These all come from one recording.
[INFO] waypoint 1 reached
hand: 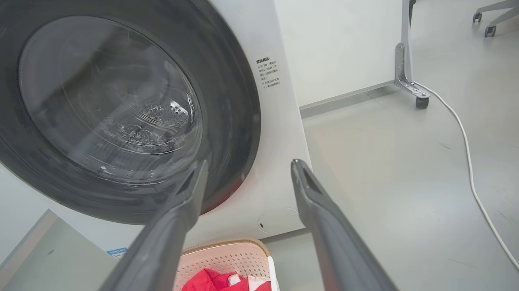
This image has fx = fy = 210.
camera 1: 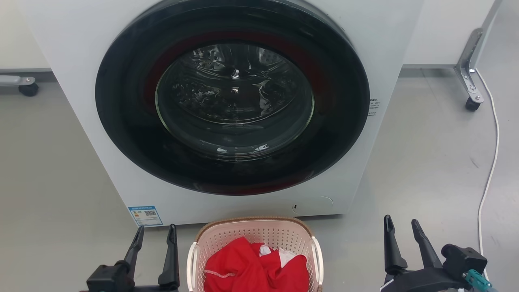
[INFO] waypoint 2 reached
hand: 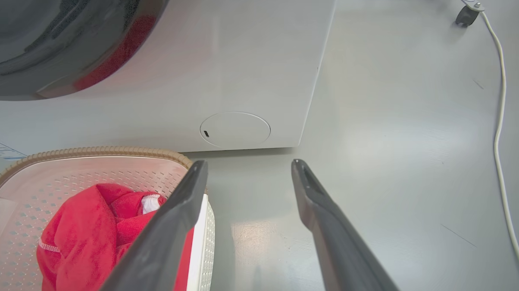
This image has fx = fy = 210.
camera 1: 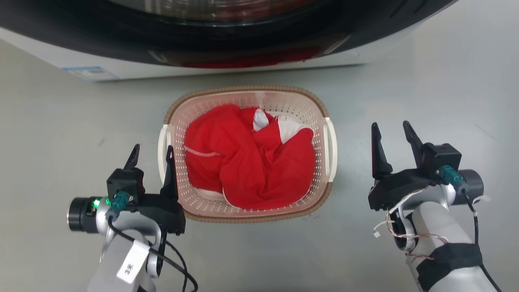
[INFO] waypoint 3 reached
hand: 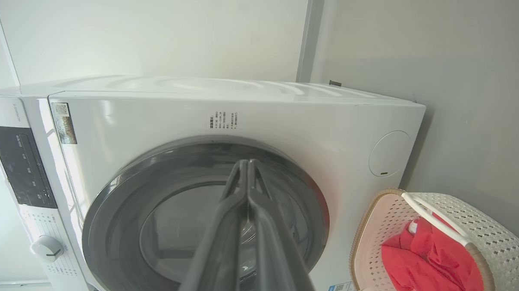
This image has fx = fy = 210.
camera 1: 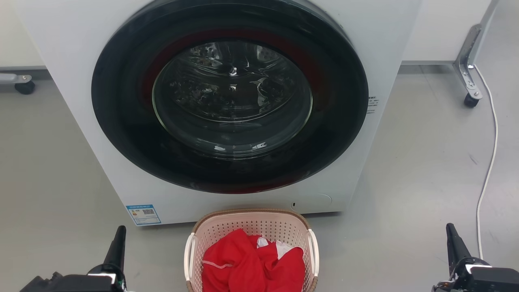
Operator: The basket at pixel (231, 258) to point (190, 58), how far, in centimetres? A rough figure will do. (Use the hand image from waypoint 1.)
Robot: 43 centimetres.
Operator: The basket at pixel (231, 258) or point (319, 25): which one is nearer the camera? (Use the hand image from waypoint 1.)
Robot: The basket at pixel (231, 258).
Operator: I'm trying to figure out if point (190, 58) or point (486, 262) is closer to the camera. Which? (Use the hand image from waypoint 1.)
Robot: Point (190, 58).
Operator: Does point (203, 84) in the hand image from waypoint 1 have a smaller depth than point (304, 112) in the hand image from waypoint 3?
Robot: Yes.
